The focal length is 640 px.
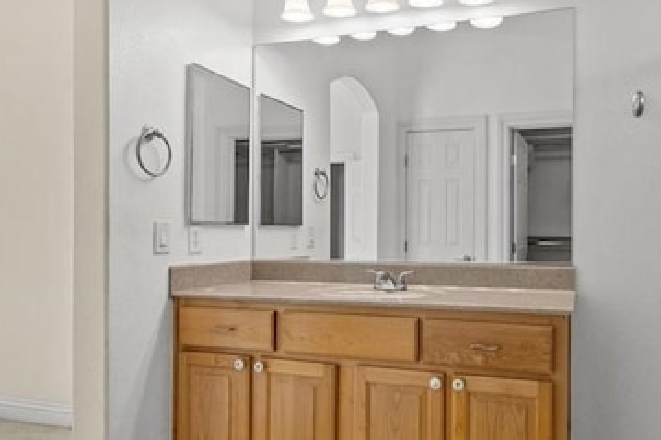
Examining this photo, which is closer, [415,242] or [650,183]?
[650,183]

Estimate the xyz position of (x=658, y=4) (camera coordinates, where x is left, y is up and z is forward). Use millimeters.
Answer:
(-1234, 815, 2289)

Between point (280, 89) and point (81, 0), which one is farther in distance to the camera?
point (280, 89)

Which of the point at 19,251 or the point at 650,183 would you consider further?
the point at 19,251

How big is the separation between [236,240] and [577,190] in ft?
4.91

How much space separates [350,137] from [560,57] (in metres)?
0.97

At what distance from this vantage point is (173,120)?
2.57 m

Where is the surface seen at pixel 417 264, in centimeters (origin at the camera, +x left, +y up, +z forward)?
(-38, -19, 273)

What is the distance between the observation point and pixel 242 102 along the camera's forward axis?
2998 mm

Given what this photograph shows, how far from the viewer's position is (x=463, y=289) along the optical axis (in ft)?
8.31

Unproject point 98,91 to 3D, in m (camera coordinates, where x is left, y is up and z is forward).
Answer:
(0.74, 0.42, 2.23)

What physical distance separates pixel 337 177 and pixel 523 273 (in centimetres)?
94

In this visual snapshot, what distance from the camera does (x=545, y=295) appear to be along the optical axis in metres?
2.29

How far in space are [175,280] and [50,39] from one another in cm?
191

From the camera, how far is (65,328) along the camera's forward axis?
12.0ft

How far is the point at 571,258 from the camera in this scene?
2.43 metres

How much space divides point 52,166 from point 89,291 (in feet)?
5.59

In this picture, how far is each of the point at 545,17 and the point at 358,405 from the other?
65.4 inches

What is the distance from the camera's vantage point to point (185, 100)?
2638mm

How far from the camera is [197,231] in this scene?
270 centimetres

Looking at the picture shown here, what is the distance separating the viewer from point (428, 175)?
8.89ft

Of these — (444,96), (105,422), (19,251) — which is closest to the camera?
(105,422)

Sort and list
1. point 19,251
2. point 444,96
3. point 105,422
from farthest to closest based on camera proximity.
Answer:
1. point 19,251
2. point 444,96
3. point 105,422
